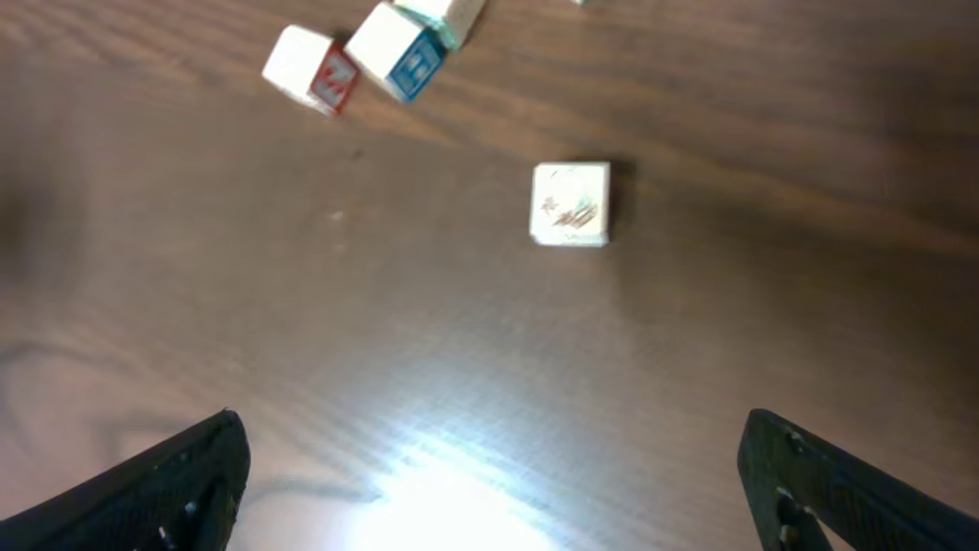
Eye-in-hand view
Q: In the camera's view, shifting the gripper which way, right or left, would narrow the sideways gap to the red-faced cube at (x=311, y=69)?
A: left
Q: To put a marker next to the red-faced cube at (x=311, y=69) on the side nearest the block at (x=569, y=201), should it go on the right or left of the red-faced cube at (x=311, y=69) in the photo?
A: right
